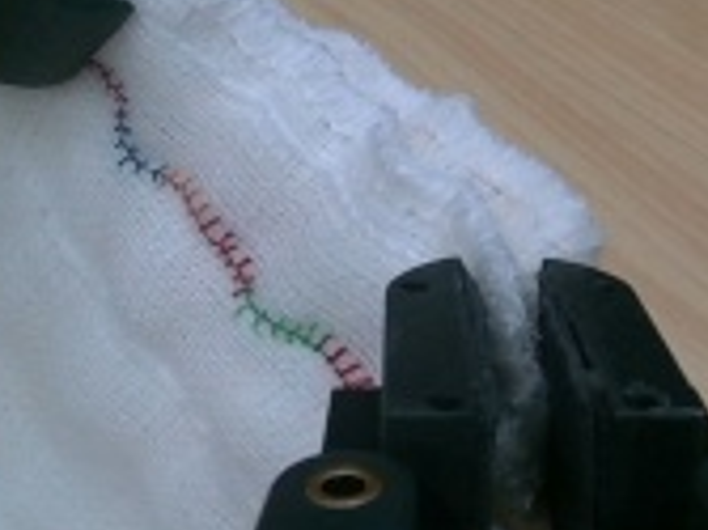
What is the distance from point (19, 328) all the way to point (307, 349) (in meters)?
0.063

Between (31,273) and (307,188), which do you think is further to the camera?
(31,273)

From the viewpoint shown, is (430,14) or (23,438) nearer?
(23,438)

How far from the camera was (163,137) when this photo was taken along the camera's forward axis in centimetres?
12.5

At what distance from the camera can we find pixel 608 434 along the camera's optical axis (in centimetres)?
7.1

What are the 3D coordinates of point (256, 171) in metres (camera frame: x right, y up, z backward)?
(-0.012, 0.011, -0.113)

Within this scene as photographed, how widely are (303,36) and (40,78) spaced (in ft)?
0.115

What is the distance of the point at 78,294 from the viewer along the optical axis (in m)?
0.135

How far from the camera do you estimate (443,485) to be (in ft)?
0.237

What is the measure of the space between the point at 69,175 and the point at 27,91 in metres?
0.015

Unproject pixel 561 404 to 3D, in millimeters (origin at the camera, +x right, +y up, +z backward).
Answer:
(19, -13, -84)

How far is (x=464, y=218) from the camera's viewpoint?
0.099m

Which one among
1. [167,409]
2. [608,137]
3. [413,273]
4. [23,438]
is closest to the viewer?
[413,273]

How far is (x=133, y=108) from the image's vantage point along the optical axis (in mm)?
128

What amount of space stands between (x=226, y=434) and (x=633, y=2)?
0.247 m

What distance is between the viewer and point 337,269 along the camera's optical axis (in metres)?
0.103

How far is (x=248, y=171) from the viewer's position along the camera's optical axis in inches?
4.51

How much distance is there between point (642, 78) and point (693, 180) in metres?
0.043

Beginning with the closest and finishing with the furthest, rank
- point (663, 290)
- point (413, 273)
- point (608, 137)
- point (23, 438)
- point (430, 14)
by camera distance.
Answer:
point (413, 273) → point (23, 438) → point (663, 290) → point (608, 137) → point (430, 14)

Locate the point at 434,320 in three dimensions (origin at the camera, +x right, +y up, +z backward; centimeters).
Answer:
(0.8, -0.5, -8.5)

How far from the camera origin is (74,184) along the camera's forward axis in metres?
0.135

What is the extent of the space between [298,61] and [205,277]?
0.031 m

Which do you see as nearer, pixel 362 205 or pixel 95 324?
pixel 362 205
